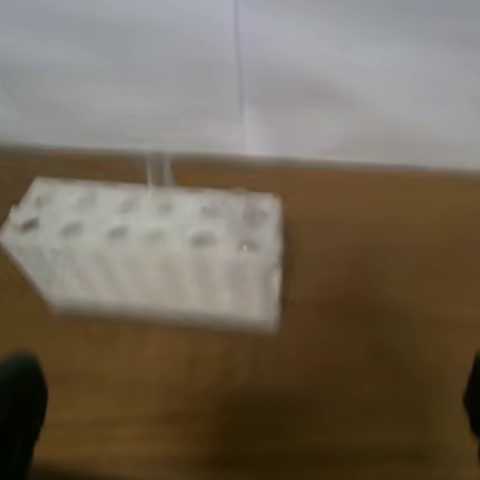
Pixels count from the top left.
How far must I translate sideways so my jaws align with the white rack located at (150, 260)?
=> It's 0.081 metres to the left.
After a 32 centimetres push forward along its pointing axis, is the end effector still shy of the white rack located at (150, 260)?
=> No.
